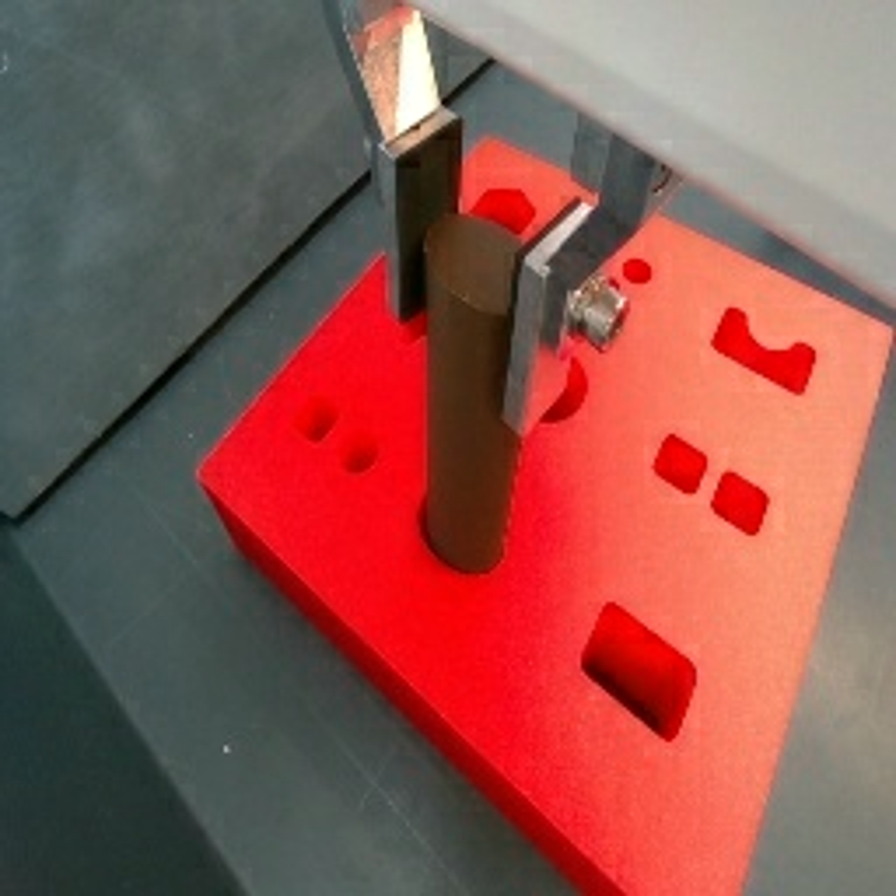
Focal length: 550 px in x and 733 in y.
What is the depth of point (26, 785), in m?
0.170
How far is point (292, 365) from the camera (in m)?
0.263
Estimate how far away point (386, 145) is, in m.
0.133
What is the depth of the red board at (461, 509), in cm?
21.5
